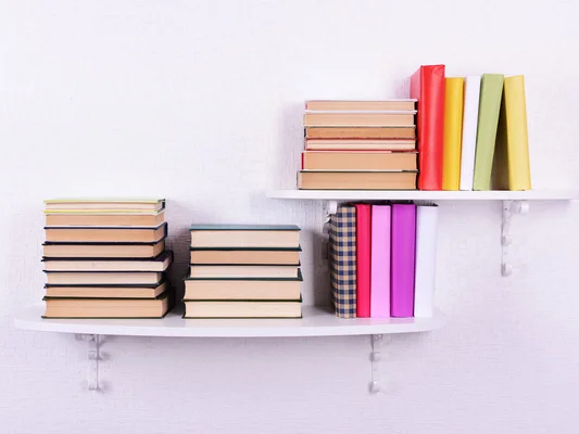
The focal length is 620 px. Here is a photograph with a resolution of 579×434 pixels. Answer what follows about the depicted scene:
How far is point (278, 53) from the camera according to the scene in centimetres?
138

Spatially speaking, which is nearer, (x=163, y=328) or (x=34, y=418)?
(x=163, y=328)

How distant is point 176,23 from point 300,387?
870 mm

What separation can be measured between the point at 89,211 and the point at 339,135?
1.72 ft

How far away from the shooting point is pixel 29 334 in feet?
4.60

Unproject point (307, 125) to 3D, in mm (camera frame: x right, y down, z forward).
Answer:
(38, -187, 1252)

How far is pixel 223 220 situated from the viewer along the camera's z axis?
1.39 metres

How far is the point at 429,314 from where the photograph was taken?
128cm

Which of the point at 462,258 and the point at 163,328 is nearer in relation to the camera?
the point at 163,328

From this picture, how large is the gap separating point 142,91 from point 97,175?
0.21m

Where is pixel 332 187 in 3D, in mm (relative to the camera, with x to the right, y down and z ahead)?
(88, -60, 1247)

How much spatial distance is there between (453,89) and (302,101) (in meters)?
0.33

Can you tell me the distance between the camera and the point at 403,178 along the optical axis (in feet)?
4.09

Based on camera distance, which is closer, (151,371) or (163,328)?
(163,328)

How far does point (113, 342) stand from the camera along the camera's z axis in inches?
55.3

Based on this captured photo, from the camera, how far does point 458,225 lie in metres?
1.40

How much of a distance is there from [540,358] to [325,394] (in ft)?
1.65

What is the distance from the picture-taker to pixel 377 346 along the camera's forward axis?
1.40 metres

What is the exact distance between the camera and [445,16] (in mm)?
1389

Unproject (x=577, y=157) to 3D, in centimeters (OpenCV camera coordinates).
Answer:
(65, -13, 139)

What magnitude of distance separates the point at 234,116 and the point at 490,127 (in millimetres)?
552
